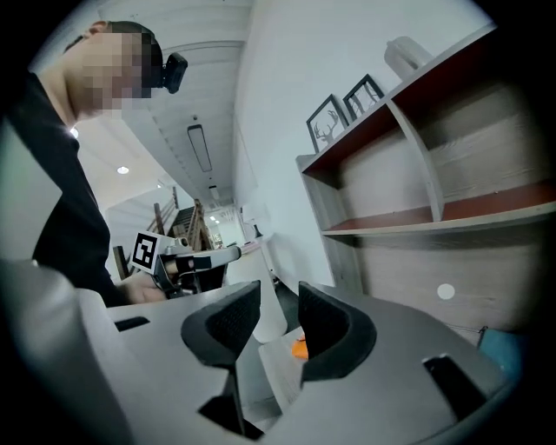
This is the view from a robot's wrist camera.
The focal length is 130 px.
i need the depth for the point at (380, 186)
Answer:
0.303 m
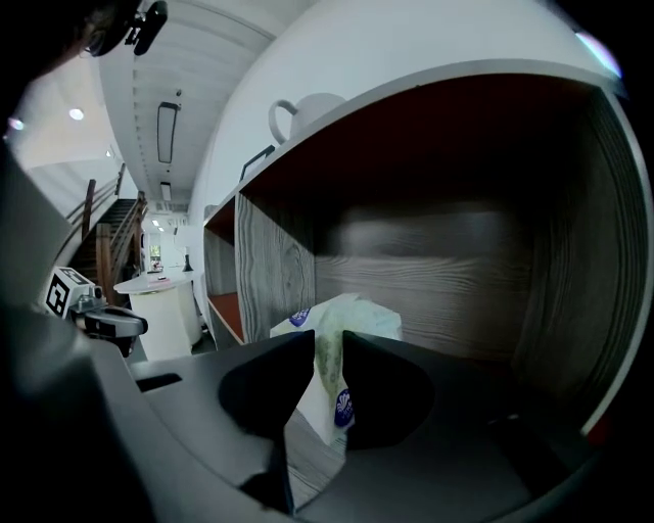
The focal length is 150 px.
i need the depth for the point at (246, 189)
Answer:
0.163 m
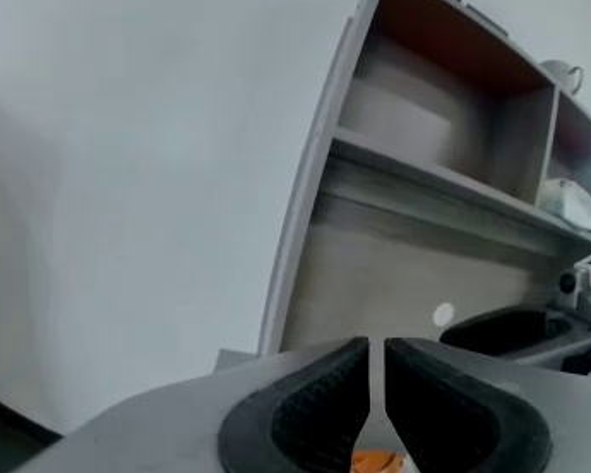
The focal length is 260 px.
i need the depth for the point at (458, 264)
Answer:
0.404 m
